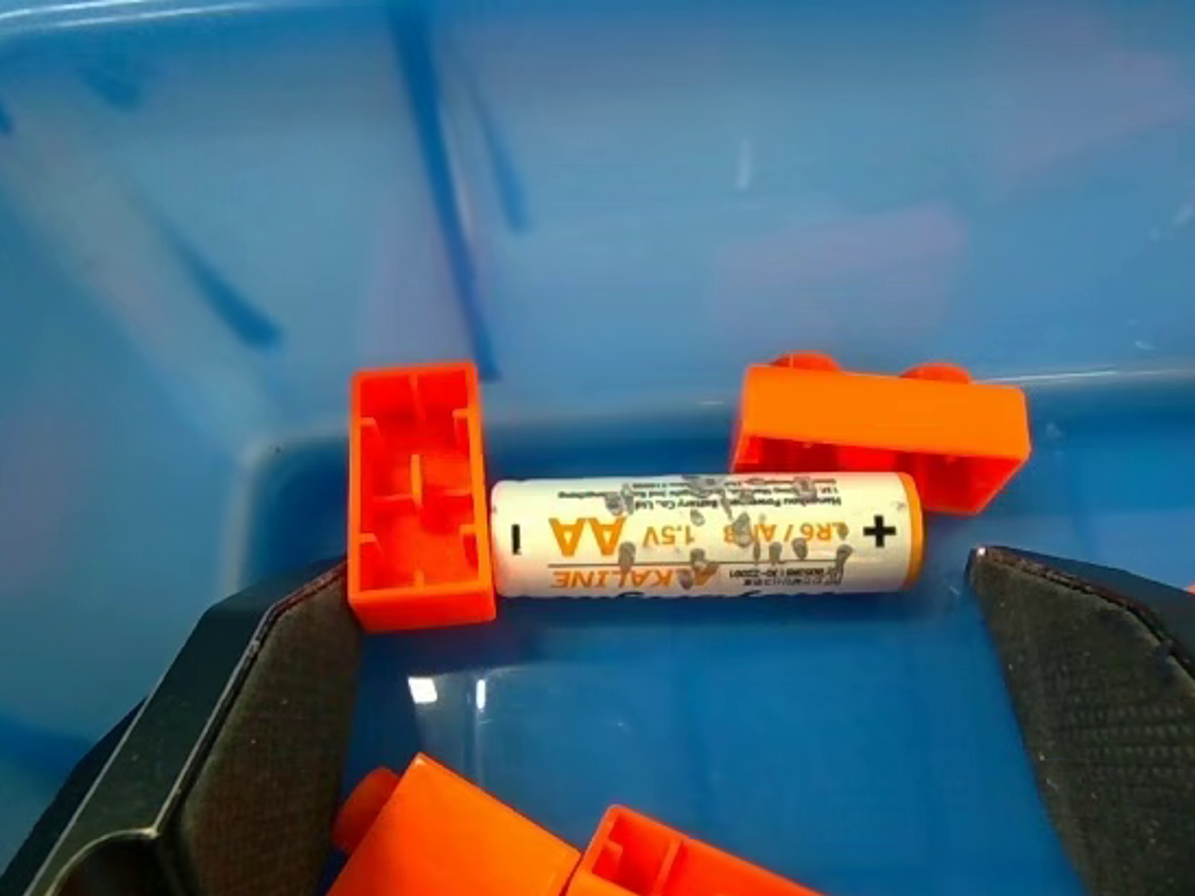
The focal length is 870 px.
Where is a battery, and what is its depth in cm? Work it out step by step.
Location: (704, 538)
Endpoints: (493, 540), (923, 530)
Size in pixels = √((923 - 493)² + (540 - 530)²) = 430 px
True size ≈ 5.2 cm
Distance = focal length × true size / size in pixels = 870 × 5.2 / 430 = 10.5 cm
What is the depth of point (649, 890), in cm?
8.9
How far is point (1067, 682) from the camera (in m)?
0.083
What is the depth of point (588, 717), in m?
0.108
